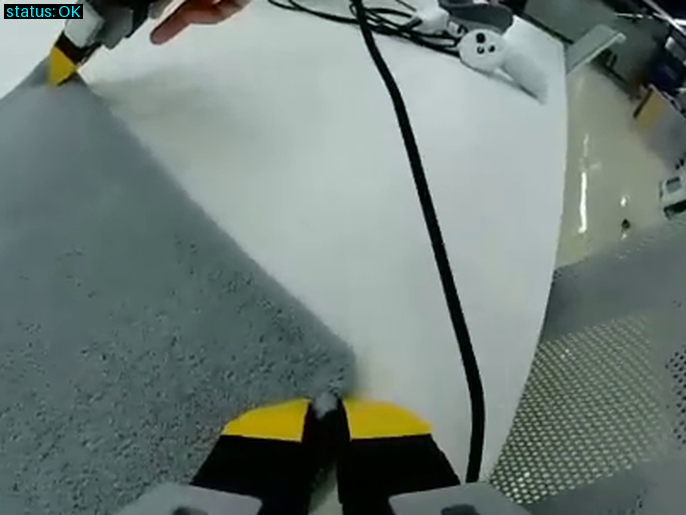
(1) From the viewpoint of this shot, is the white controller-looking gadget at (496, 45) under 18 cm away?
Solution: nope
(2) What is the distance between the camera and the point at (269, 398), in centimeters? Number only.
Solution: 12.1
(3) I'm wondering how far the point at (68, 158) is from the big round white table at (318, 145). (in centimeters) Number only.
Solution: 15.7
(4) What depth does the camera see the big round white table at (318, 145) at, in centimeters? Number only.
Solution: 22.4
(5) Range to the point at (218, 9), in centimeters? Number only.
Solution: 19.6
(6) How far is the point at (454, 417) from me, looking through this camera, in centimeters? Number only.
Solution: 13.6
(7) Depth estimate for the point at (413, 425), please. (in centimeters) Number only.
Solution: 9.3
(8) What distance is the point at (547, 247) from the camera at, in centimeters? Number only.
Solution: 21.9
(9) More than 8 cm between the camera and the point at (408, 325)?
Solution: yep
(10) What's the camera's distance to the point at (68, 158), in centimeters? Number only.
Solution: 15.7
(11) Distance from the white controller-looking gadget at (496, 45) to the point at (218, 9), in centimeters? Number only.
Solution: 36.5
